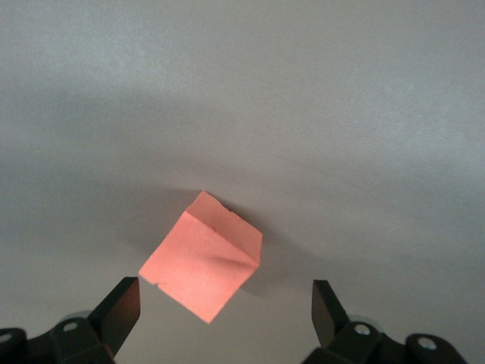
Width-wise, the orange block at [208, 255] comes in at 2 inches.
